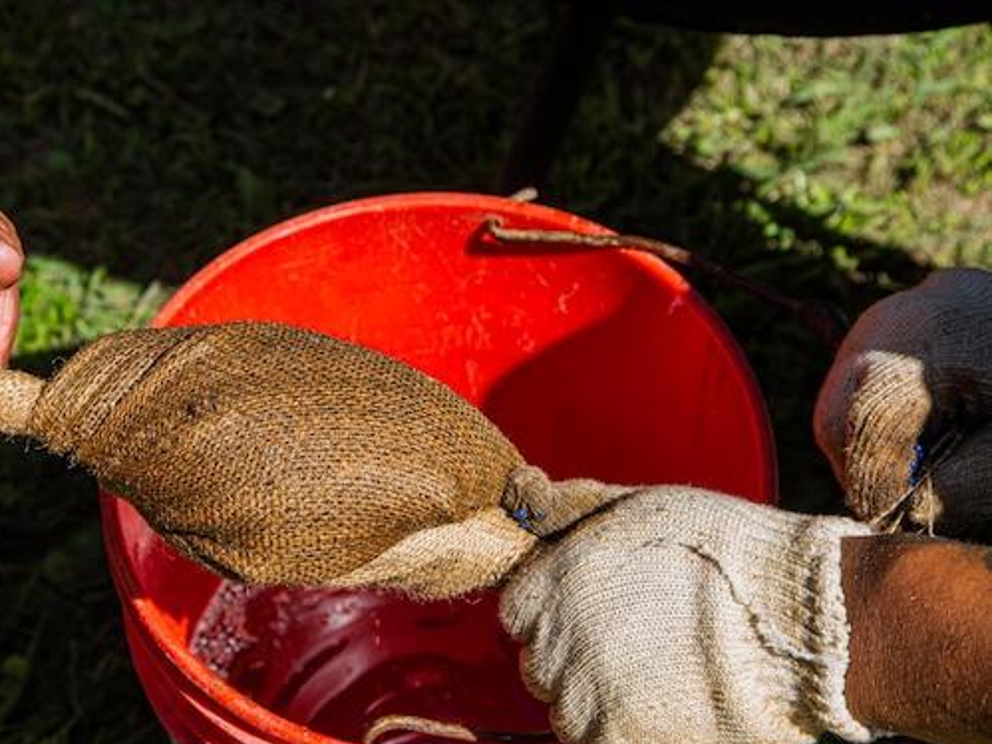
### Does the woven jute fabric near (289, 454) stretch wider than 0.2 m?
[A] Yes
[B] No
B

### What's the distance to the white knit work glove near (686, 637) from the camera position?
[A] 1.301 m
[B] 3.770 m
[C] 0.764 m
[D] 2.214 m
C

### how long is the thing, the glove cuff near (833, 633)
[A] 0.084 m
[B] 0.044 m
A

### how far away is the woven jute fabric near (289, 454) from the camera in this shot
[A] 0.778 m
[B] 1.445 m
A

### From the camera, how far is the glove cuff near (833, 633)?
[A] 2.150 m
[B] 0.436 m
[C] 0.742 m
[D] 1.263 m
C

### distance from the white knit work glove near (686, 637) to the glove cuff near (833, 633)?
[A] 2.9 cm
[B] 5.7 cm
B

